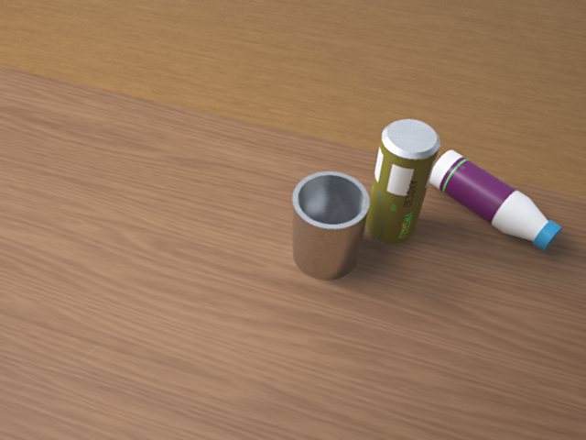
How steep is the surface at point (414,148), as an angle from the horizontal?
roughly 2°
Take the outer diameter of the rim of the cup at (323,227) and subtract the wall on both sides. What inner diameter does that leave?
roughly 0.062 m
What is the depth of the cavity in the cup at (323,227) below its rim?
roughly 0.083 m
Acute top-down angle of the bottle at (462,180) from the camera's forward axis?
roughly 44°
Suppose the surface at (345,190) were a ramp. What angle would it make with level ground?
roughly 90°
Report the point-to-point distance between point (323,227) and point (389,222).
roughly 0.095 m
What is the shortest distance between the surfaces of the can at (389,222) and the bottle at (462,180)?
roughly 0.048 m
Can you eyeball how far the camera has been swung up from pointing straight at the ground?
roughly 40°
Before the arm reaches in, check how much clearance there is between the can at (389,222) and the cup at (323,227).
roughly 0.017 m
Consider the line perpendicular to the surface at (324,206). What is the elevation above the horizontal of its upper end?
roughly 1°
